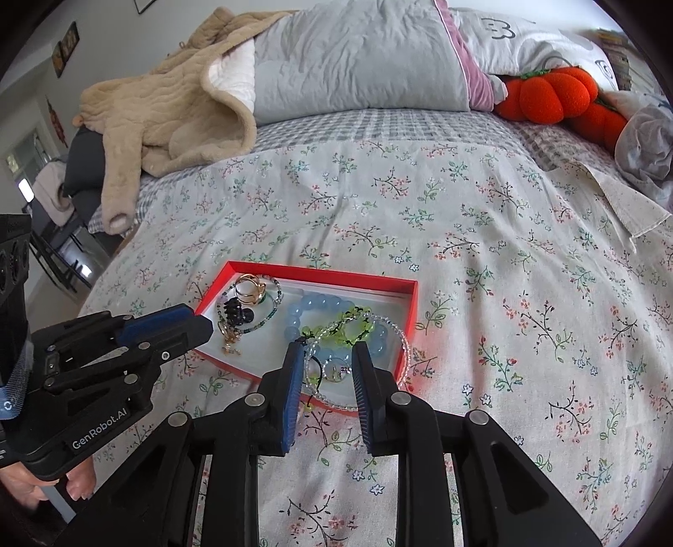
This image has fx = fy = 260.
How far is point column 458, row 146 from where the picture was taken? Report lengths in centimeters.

33 cm.

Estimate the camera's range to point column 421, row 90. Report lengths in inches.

18 in.

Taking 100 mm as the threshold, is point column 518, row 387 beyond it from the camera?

Yep.

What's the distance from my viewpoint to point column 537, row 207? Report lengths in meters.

0.26 m.

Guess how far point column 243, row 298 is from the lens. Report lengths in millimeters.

227 mm.

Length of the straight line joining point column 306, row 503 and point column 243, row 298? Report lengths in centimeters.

18 cm.

